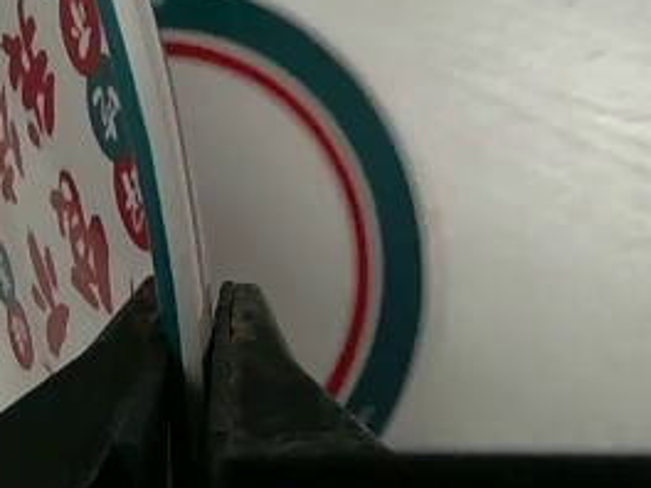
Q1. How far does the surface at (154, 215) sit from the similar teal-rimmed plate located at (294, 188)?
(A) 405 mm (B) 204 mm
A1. (B) 204 mm

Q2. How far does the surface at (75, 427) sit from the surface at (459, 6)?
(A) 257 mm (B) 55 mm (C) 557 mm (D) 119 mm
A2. (A) 257 mm

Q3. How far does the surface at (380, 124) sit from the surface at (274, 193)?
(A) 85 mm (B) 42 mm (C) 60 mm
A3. (B) 42 mm

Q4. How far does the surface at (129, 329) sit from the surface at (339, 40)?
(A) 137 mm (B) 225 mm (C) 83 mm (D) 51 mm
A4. (B) 225 mm

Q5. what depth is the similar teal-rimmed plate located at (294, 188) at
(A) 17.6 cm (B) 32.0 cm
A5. (B) 32.0 cm

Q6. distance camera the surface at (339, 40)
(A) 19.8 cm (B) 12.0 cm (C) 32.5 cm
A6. (C) 32.5 cm

